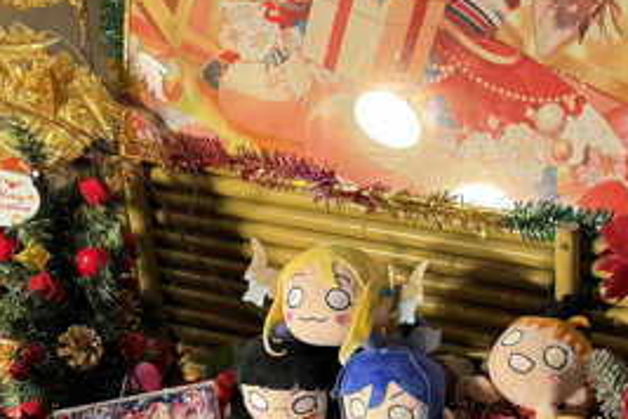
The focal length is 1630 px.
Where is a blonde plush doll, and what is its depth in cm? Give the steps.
Position in the image: (330, 297)
Endpoints: (245, 295), (419, 302)
Size in the image = √((419 − 245)² + (302 − 295)²) = 174 px
Actual size ≈ 15.4 cm
Depth = focal length × actual size ÷ size in the image = 1630 × 15.4 ÷ 174 = 144.3 cm
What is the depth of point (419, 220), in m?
1.540
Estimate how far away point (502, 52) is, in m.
1.458
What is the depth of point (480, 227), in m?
1.496
